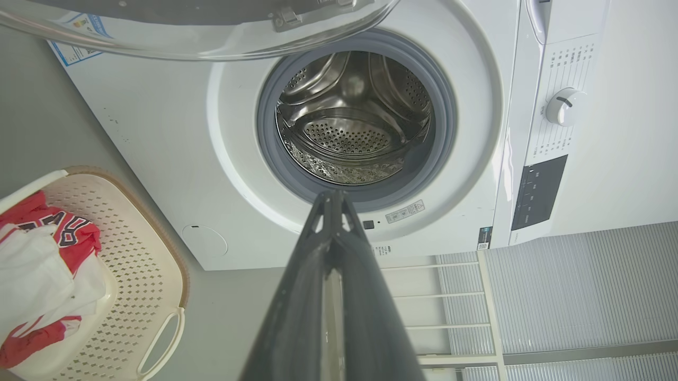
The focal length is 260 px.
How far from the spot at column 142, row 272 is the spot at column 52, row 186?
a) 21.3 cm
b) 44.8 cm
a)

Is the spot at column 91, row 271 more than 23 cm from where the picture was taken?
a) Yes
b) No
a)

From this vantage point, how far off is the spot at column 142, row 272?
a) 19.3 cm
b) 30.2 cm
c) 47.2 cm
c)

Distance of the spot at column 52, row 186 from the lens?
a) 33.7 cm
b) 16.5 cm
a)

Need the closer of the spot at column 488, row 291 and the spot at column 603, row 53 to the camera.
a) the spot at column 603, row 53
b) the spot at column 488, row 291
a)

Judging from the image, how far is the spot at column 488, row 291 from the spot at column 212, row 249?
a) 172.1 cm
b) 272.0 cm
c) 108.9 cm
c)

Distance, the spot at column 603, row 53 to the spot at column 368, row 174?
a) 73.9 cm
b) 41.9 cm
b)

